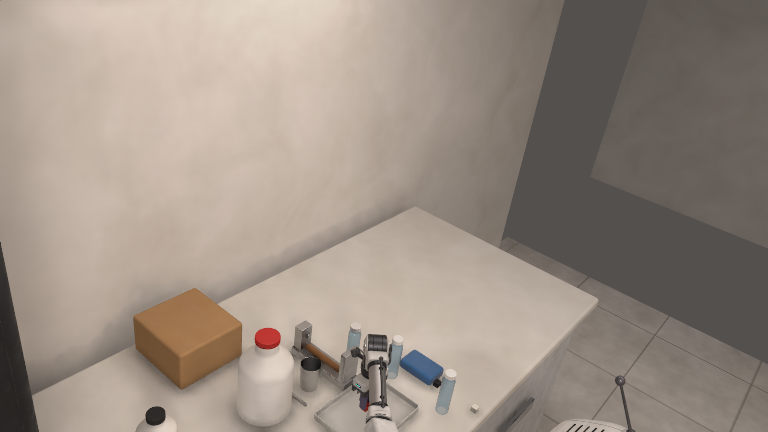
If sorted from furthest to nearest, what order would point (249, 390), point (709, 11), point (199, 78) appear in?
point (709, 11) > point (199, 78) > point (249, 390)

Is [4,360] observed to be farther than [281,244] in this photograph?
No

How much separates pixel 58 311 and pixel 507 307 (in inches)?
66.79

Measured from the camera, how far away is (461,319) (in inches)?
100.04

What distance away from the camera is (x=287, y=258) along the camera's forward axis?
2805 mm

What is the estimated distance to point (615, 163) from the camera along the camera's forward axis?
6.048 meters

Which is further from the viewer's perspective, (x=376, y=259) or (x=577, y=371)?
(x=577, y=371)

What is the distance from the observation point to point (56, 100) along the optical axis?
170.9cm

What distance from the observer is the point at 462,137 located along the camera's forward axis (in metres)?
3.621

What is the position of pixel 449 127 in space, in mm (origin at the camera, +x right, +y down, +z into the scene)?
(362, -489, 3454)

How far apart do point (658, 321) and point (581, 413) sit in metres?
1.210

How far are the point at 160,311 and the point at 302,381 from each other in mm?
539

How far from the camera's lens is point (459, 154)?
3.679 metres

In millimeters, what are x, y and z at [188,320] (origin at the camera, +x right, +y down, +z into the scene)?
(-656, 351, 2100)

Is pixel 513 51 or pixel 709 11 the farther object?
pixel 709 11

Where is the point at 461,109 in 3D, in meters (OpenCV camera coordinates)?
(0.431, -0.592, 3.475)

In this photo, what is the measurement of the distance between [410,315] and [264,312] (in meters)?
0.578

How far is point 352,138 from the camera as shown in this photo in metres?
2.812

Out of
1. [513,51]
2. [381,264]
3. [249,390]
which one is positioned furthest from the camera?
[513,51]

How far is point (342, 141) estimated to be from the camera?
276.4 cm

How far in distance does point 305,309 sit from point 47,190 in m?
1.037

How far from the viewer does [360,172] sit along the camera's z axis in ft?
9.743

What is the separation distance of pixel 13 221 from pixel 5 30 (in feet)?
1.738
